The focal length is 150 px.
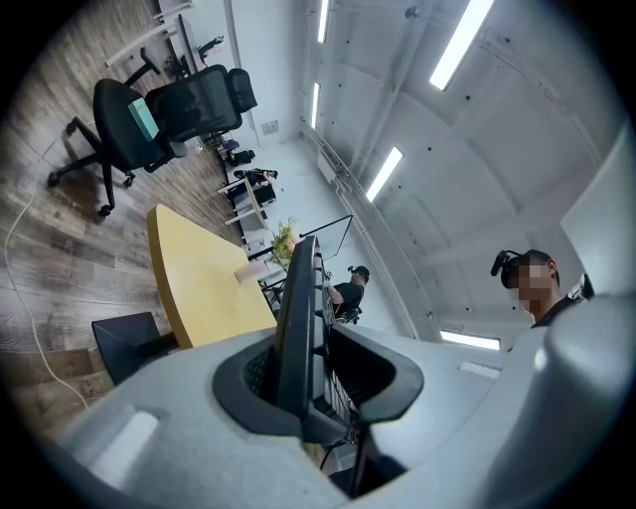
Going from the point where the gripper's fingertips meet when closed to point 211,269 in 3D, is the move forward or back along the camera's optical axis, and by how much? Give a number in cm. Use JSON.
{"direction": "forward", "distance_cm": 29.4}

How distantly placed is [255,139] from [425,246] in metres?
6.077

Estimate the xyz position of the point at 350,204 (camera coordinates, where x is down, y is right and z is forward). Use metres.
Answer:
(-1.322, 0.869, 3.940)

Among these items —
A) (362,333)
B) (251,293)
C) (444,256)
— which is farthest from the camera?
(444,256)

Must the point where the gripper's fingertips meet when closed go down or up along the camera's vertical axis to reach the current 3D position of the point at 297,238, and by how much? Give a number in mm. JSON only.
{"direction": "up", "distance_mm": 116}

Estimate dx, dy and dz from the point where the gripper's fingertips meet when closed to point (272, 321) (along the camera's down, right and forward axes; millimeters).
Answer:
(317, -252, 636)

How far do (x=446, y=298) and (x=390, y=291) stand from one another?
1.576 meters

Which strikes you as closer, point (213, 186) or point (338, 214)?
point (213, 186)

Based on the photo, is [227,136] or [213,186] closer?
[213,186]

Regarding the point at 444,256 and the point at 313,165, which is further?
the point at 313,165

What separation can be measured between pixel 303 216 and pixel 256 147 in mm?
3277

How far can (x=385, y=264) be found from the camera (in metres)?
3.346

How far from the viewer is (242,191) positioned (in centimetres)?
395.8

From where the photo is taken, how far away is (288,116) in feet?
12.743

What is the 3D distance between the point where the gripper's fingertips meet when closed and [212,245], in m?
0.543

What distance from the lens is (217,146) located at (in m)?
3.472

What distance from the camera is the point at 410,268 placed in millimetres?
2882

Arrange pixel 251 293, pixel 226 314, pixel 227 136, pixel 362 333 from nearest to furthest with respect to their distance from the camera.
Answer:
1. pixel 362 333
2. pixel 226 314
3. pixel 251 293
4. pixel 227 136

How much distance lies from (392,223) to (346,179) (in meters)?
1.797

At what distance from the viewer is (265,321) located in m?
0.646

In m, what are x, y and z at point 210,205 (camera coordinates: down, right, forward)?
(-0.900, -2.051, 2.423)

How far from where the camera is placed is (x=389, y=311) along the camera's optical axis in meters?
3.488

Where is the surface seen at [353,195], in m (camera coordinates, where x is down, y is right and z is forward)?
(-1.630, 0.989, 4.053)

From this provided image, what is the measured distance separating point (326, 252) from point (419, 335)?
329.2 cm

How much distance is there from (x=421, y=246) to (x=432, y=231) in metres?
0.555

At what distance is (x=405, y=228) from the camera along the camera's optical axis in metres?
3.542

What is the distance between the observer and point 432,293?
3454 mm
